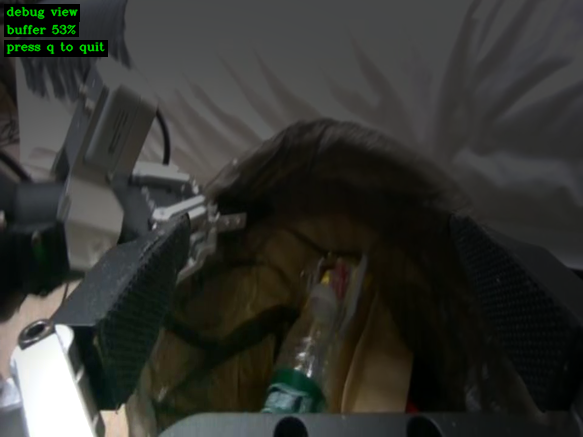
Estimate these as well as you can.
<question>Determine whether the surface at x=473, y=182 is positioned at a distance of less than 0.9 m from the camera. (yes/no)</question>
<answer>Yes.</answer>
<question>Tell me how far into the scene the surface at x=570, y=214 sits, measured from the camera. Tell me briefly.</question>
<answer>Approximately 0.305 m.</answer>
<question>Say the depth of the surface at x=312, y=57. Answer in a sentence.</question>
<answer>I'd say 0.380 m.</answer>
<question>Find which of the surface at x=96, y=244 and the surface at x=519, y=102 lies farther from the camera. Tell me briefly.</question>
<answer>Looks like the surface at x=519, y=102.</answer>
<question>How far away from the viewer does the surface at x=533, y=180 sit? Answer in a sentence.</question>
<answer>It's 0.303 m away.</answer>
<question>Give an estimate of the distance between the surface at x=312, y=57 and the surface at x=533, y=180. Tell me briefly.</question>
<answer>Just about 0.267 m.</answer>
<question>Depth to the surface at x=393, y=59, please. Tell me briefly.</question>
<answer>Depth: 0.327 m.</answer>
